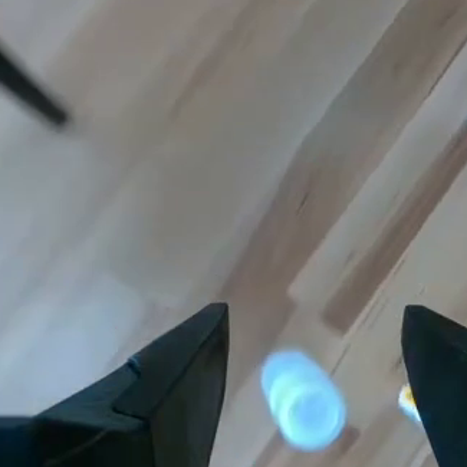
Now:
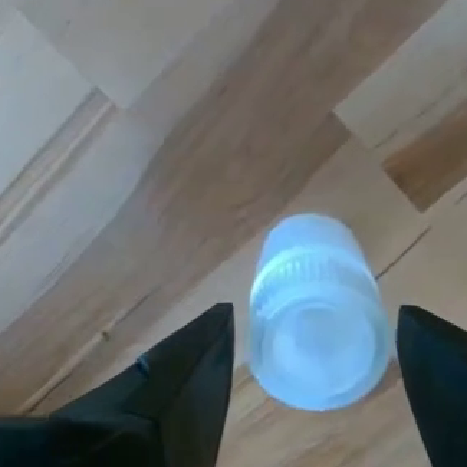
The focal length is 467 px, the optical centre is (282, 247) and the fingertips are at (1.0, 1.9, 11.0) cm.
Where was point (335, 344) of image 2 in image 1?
[323, 411]
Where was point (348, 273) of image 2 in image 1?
[315, 376]
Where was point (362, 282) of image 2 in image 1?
[324, 379]
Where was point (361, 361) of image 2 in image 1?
[331, 419]
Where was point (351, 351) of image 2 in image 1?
[325, 415]
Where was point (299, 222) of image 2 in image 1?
[279, 358]
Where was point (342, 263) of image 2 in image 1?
[310, 372]
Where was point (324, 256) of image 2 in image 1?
[304, 372]
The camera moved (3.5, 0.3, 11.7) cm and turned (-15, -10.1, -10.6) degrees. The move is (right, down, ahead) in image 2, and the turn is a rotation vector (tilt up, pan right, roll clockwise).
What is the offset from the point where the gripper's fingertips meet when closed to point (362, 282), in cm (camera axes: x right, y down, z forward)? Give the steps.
Same point in image 1: (324, 379)
Lens distortion: small
Without the rotation = (324, 379) rotated by (15, 10.1, 10.6) degrees = (392, 269)
Parallax in x = 392 - 362 = 30 px
Pixels from centre = 392 - 282 = 110 px
Depth = (focal length * move right - pixels from centre * move ahead) / parallax = (467 * 3.5 - 110 * 11.7) / 30 = (1634.5 - 1287) / 30 = 347.5 / 30 = 11.6 cm
Right of the camera = (x - centre x) * depth / focal length = (362 - 282) * 11.6 / 467 = 2.0 cm
Down from the camera = (y - centre y) * depth / focal length = (282 - 247) * 11.6 / 467 = 0.9 cm
From the fingertips = (right, down, depth) - fingertips = (2.0, 0.9, 11.6) - (1.0, 1.9, 11.0) = (1.0, -1.0, 0.6) cm
Between the fingers? maybe
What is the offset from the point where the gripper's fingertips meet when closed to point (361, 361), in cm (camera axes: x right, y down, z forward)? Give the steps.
Same point in image 1: (331, 419)
Lens distortion: small
Without the rotation = (331, 419) rotated by (15, 10.1, 10.6) degrees = (390, 306)
Parallax in y = 306 - 361 = -55 px
Pixels from centre = 306 - 247 = 59 px
Depth = (focal length * move down - pixels from centre * move ahead) / parallax = (467 * 0.3 - 59 * 11.7) / (-55) = (140.1 - 690.3) / (-55) = -550.2 / (-55) = 10.0 cm
Right of the camera = (x - centre x) * depth / focal length = (361 - 282) * 10.0 / 467 = 1.7 cm
Down from the camera = (y - centre y) * depth / focal length = (361 - 247) * 10.0 / 467 = 2.4 cm
From the fingertips = (right, down, depth) - fingertips = (1.7, 2.4, 10.0) - (1.0, 1.9, 11.0) = (0.7, 0.5, -1.0) cm
Between the fingers? yes
